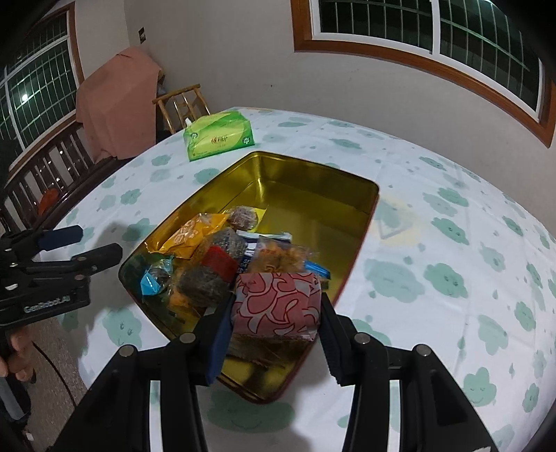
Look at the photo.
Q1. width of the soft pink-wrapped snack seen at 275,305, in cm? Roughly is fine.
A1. 4 centimeters

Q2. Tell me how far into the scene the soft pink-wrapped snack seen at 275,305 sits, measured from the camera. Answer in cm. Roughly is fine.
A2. 10 centimeters

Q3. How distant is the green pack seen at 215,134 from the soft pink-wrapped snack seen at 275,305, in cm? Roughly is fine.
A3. 36 centimeters

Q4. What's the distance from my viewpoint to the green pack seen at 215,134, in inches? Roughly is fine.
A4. 14 inches

